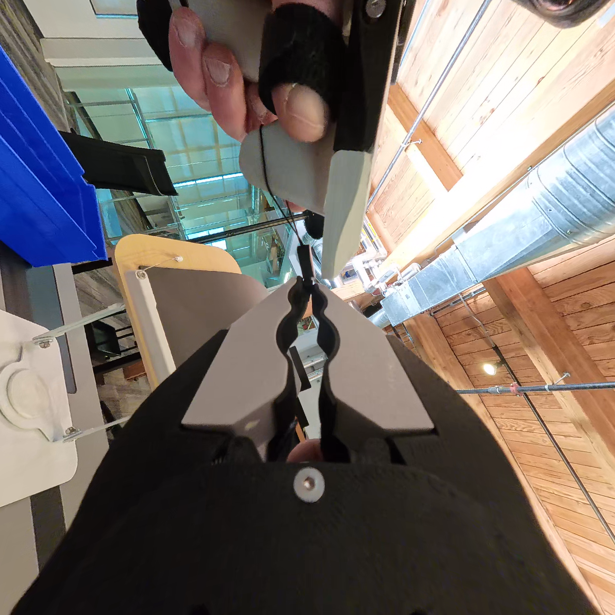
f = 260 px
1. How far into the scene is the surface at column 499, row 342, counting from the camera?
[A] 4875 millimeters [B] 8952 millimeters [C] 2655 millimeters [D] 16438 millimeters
C
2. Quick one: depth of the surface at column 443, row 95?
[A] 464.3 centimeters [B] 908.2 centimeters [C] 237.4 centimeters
C
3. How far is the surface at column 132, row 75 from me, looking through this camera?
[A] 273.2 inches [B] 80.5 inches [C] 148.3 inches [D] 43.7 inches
C
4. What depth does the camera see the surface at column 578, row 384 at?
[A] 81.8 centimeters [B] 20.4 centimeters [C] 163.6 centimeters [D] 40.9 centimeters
C
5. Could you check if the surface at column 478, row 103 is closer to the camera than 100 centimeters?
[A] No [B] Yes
A
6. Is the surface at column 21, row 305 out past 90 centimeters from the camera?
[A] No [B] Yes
A
